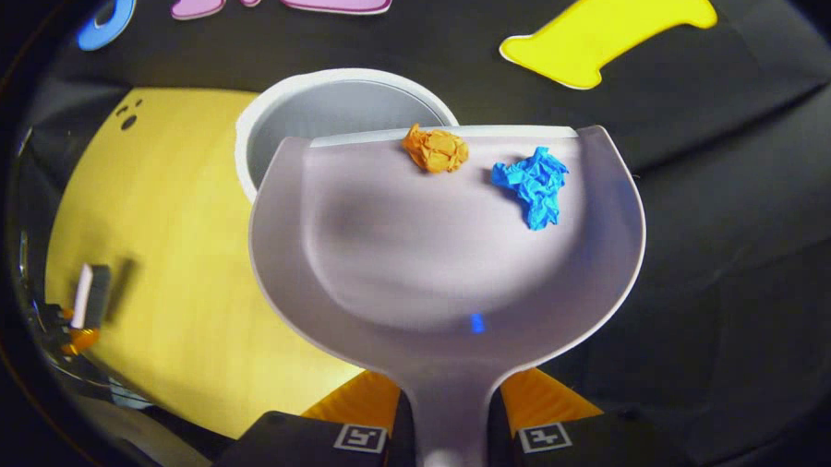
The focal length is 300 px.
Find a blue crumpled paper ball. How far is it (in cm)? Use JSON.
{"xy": [533, 184], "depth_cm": 17.1}
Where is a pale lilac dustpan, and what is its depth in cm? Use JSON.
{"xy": [448, 255], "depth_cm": 17.2}
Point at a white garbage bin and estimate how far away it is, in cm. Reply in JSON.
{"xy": [319, 115], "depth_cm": 32.7}
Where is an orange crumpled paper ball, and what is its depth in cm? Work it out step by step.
Location: (436, 148)
Endpoints: (400, 144), (467, 158)
Span in the image = √((467 − 400)² + (158 − 144)²) = 68 px
Real span ≈ 4.4 cm
Depth = focal length × real span ÷ span in the image = 300 × 4.4 ÷ 68 = 19.4 cm
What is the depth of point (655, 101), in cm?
32.8
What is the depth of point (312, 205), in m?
0.182
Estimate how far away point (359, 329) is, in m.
0.146
